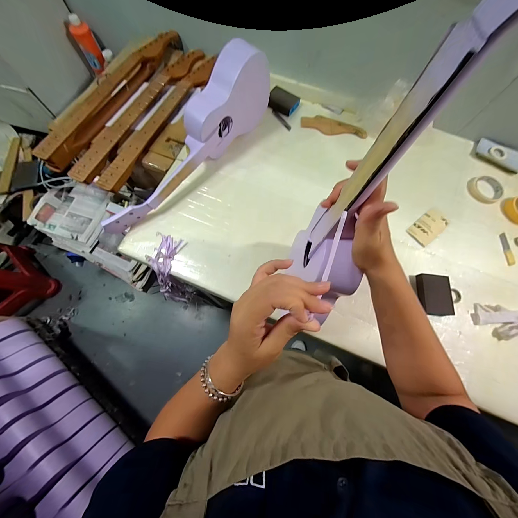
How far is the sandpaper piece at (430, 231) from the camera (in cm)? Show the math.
Opposite edges: (414, 240), (441, 214)
Real size across the line of sight ~ 10.6 cm
Size in pixels = sqrt((441 - 414)**2 + (240 - 214)**2) = 37 px
Focal length ~ 220 px
Depth = focal length * real size / size in pixels = 220 * 10.6 / 37 = 63.0 cm
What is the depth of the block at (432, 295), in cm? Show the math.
Opposite edges: (434, 274), (434, 316)
Real size across the line of sight ~ 10.4 cm
Size in pixels = 316 - 274 = 42 px
Depth = focal length * real size / size in pixels = 220 * 10.4 / 42 = 54.5 cm
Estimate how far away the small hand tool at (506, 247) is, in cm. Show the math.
Opposite edges: (501, 233), (512, 266)
Real size across the line of sight ~ 9.6 cm
Size in pixels = sqrt((512 - 501)**2 + (266 - 233)**2) = 35 px
Depth = focal length * real size / size in pixels = 220 * 9.6 / 35 = 60.3 cm
